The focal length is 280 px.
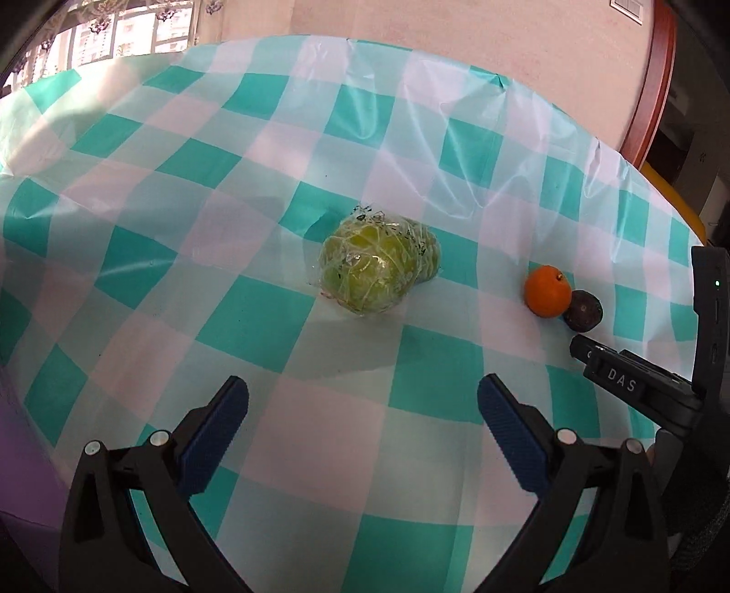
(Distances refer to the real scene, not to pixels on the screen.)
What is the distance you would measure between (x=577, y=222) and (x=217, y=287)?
0.333m

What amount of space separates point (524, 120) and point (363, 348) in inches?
10.09

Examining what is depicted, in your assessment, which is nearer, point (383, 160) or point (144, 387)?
point (144, 387)

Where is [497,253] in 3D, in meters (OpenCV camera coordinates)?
(0.126, -0.043, 0.242)

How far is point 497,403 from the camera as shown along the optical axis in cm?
8.7

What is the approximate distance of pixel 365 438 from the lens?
0.406ft

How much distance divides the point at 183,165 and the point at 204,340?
0.139 meters

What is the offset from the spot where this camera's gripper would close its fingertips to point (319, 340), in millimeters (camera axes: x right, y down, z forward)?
(-25, -11, 27)

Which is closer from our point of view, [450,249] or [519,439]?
[519,439]

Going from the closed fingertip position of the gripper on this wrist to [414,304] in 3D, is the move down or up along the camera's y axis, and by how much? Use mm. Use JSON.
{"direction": "up", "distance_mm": 31}

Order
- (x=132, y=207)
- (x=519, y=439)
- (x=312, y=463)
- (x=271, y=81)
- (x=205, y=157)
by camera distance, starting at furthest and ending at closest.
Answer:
(x=271, y=81) > (x=205, y=157) > (x=132, y=207) > (x=312, y=463) > (x=519, y=439)

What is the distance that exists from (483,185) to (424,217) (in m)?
0.068

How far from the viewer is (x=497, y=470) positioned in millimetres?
118

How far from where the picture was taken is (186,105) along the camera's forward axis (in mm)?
187

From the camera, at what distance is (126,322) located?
0.438 feet

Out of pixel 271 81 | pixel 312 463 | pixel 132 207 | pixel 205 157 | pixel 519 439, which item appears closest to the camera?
pixel 519 439

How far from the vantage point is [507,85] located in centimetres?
18.4

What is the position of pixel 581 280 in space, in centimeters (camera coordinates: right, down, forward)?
(22.5, -1.9, 22.7)

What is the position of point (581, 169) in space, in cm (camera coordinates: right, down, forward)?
(22.9, -13.7, 20.7)

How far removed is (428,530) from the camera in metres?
0.095

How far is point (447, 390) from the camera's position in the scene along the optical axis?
149 mm

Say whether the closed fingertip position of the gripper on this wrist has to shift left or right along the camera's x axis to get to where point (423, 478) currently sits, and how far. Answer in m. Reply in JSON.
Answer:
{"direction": "right", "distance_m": 0.029}

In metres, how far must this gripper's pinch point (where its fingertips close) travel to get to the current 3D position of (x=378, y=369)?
0.023

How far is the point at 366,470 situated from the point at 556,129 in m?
0.327

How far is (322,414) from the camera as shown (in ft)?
0.422

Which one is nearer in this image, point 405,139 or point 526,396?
point 526,396

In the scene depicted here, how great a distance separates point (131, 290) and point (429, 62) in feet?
1.032
